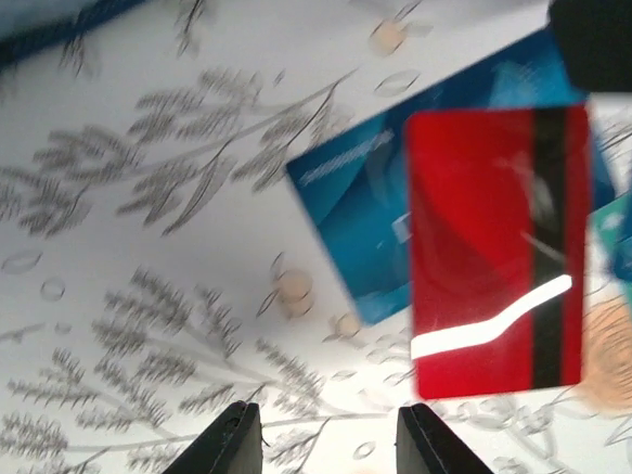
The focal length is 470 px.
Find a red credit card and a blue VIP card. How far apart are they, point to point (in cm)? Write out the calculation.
Red credit card: at (498, 162), depth ≈ 13.4 cm
Blue VIP card: at (348, 174), depth ≈ 13.2 cm
Offset across the image ≈ 4.3 cm
Depth offset = 13.4 − 13.2 = 0.2 cm
Distance = √(offset across the image² + depth offset²) = √(4.3² + 0.2²) = 4.3 cm
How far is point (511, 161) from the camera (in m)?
0.134
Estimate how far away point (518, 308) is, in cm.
14.2
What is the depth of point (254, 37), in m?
0.125
